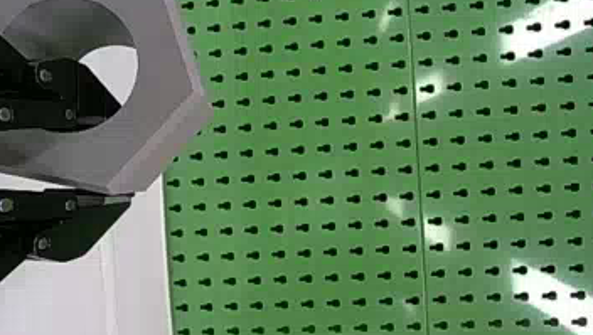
The spot at pixel [337, 228] appears at a camera distance of 72.7 cm.
The camera is separated from the spot at pixel [447, 192] by 72.0 cm.
Measured in 3D, the distance from the spot at pixel [433, 17] to the spot at pixel [315, 115] is 29.6 cm.
